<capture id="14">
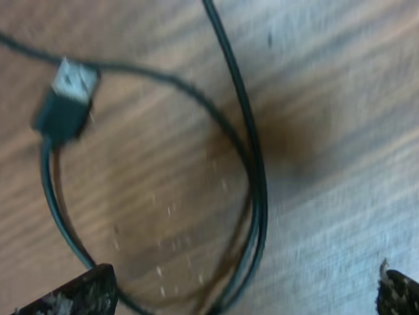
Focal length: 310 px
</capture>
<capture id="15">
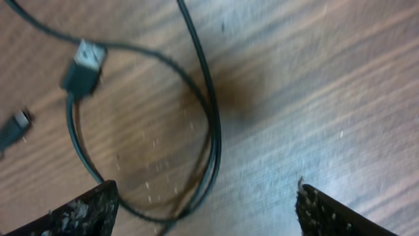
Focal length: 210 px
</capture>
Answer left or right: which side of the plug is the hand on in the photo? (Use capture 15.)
Right.
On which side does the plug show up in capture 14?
Left.
